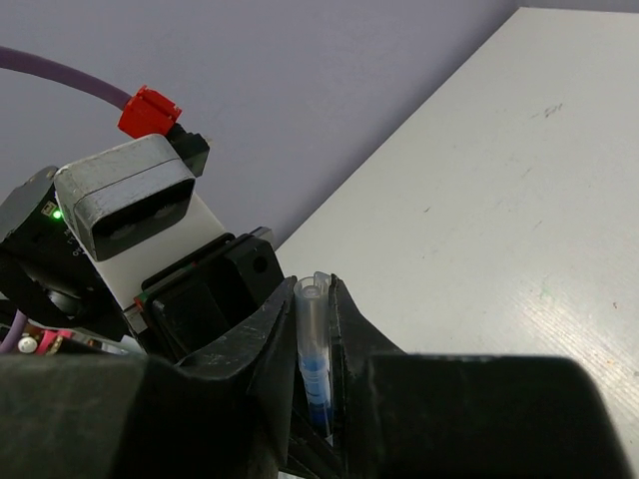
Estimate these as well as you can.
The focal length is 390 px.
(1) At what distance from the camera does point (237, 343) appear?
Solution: 0.085 metres.
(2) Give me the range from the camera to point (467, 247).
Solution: 0.514 metres.
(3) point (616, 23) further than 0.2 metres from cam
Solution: Yep.
